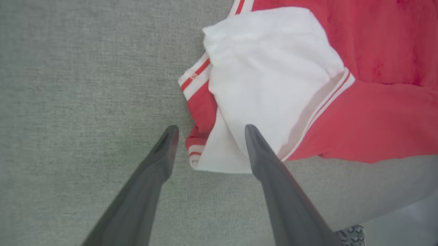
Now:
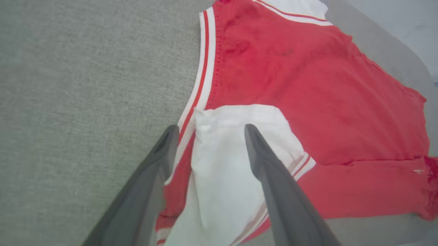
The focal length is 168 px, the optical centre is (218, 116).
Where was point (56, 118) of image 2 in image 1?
[69, 217]
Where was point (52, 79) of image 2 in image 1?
[47, 183]
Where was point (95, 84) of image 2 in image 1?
[91, 178]
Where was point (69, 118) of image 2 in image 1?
[81, 214]
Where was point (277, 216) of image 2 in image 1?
on the gripper
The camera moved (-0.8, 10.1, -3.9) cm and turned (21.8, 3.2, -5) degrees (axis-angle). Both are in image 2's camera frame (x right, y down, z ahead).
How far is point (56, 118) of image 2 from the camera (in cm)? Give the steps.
In image 1: (69, 217)
Lens distortion: too large to triangulate
Depth: about 11.5 cm
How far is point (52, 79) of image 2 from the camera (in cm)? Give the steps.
In image 1: (47, 183)
Lens distortion: too large to triangulate
Depth: about 12.0 cm
